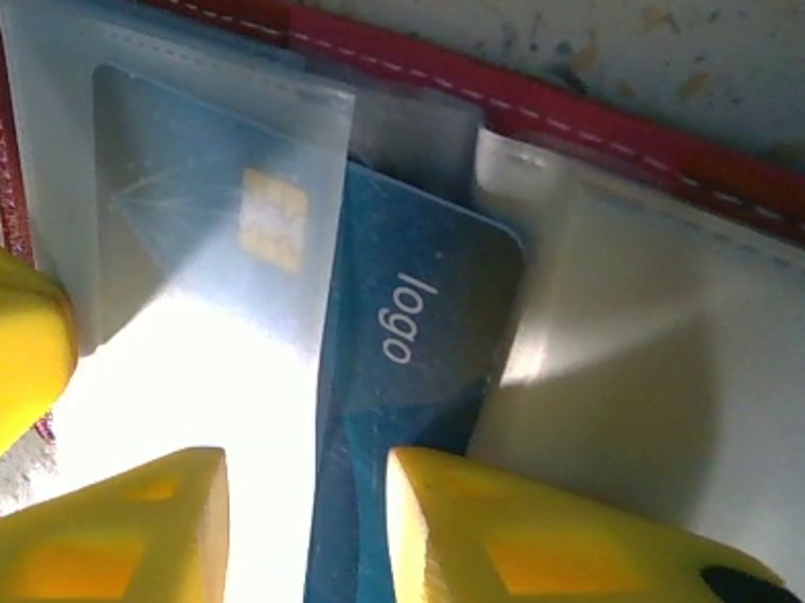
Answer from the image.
<question>After a left-right mirror of this image, would the grey-silver card seen at column 222, row 202 sit in the left or right half?
Options: right | left</question>
<answer>right</answer>
<question>In a swap of the blue card seen at column 414, row 302 and the grey-silver card seen at column 222, row 202, is the blue card seen at column 414, row 302's trip across the image toward the right or left?
Options: left | right</question>
<answer>left</answer>
